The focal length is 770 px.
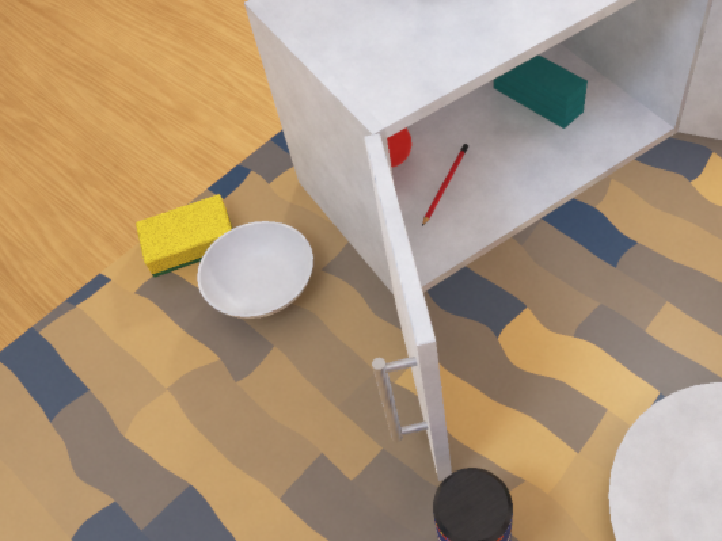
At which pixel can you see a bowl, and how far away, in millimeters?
(255, 269), 952 millimeters

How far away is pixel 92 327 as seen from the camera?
0.941 metres

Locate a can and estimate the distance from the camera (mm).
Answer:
[474, 524], 623 mm

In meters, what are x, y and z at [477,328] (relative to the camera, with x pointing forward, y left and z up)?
(0.866, -0.131, -0.066)

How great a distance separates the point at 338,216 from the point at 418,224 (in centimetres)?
9.8

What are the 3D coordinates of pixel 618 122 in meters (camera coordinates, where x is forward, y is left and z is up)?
(0.999, -0.340, 0.196)

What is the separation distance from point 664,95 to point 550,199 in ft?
0.687

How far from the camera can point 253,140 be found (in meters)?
2.113

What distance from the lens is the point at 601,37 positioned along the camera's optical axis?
1013 millimetres

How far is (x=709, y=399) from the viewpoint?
76.4 cm

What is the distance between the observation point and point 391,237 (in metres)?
0.604

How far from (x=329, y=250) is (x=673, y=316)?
413mm

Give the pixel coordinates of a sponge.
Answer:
(182, 235)

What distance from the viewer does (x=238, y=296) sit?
0.933 metres

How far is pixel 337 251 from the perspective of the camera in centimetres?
95.6

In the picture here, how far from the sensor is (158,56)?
237.5 centimetres
